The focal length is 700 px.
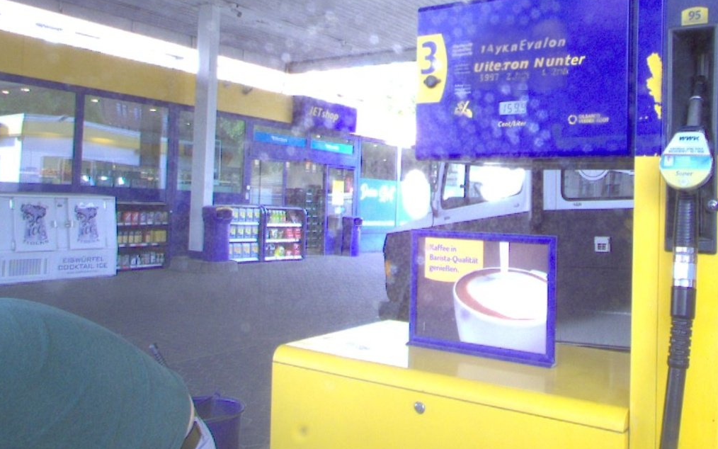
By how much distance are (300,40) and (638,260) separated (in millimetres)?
11189

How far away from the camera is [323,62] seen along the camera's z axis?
55.6ft

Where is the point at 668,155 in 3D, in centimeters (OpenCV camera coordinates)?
(52, -11, 113)

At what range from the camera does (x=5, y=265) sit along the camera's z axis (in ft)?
32.2

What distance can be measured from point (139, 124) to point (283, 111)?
3991 mm

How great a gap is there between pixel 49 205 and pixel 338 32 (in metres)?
6.54

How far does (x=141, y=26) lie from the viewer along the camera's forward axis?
14.1 meters

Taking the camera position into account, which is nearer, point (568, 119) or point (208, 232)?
point (568, 119)

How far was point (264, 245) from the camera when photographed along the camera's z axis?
14.3 m

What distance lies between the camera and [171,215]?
12443 millimetres

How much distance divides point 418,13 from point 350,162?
15883 mm

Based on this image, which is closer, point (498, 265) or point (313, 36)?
point (498, 265)

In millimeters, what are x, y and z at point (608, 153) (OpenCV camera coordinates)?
(524, -144, 1419)

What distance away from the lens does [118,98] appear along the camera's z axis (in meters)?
12.1

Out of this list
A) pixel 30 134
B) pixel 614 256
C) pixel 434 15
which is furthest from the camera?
pixel 30 134

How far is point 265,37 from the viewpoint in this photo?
14.9 metres

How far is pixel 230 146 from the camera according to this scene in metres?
20.8

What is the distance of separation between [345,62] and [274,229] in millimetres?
4520

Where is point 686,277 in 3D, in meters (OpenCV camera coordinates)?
(2.34, 0.36, 4.85)

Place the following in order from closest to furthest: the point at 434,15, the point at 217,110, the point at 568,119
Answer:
the point at 568,119
the point at 434,15
the point at 217,110

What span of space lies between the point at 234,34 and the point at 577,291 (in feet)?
36.8

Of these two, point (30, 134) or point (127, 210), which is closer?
point (127, 210)

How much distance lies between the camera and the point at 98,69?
38.1 ft
